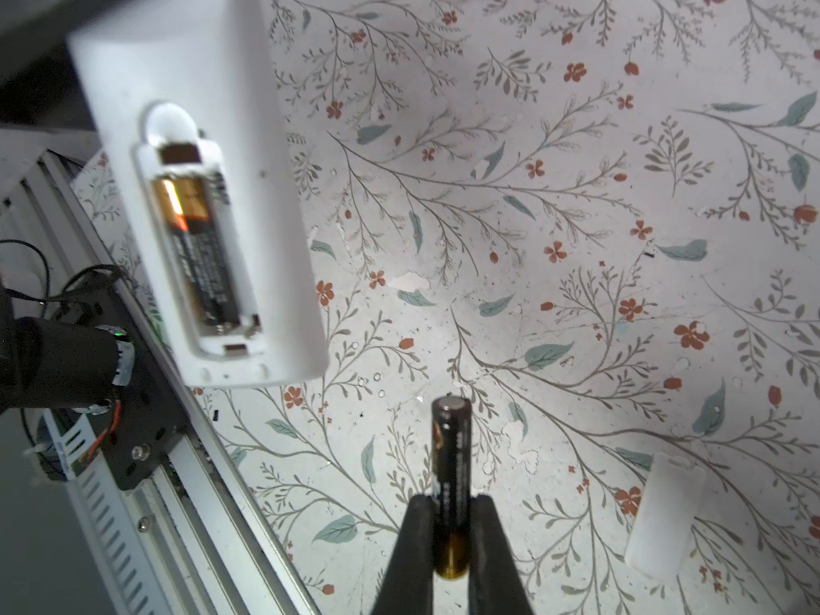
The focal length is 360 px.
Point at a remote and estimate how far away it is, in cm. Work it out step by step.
Pixel: (260, 166)
Edges: (123, 208), (293, 176)
Size in the image = sqrt((293 - 123)^2 + (208 - 176)^2) = 173 px
Physical size: about 4.9 cm
Distance = focal length * physical size / size in the image = 360 * 4.9 / 173 = 10.2 cm
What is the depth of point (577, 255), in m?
0.240
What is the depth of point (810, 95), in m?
0.225
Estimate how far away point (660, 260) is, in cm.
22.6
